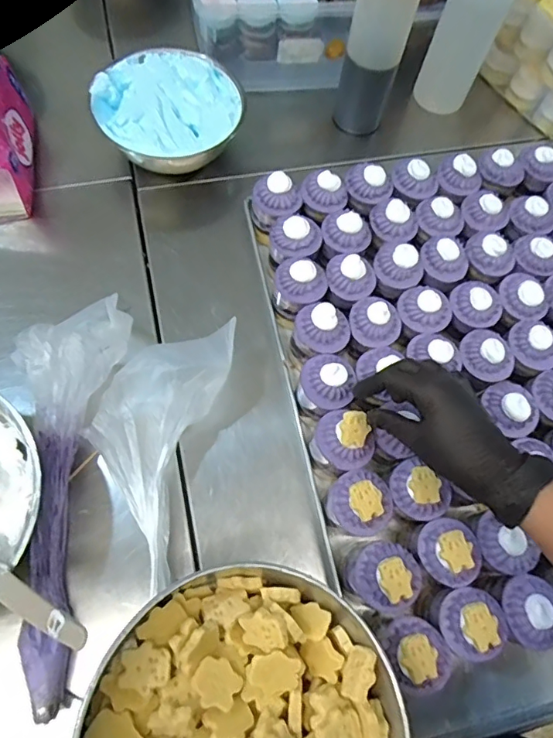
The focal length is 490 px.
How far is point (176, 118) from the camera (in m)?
0.60
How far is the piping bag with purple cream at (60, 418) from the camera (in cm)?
47.5
